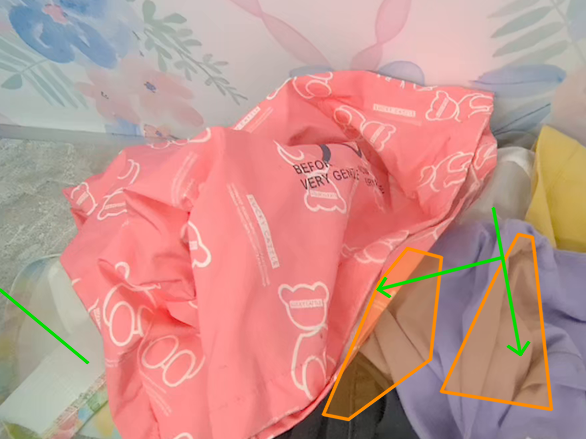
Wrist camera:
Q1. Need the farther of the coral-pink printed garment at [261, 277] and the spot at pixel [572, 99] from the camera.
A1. The spot at pixel [572, 99] is further away.

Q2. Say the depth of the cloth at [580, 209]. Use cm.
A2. Depth: 33.7 centimetres.

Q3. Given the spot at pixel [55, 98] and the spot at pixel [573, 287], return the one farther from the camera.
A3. The spot at pixel [55, 98] is the farther one.

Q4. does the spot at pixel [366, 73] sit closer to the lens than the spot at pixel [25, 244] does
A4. Yes

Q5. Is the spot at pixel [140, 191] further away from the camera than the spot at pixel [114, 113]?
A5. No

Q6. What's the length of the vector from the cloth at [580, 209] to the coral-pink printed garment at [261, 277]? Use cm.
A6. Somewhere around 27.1 centimetres.

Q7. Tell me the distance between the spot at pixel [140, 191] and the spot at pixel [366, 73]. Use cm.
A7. I get 25.6 centimetres.

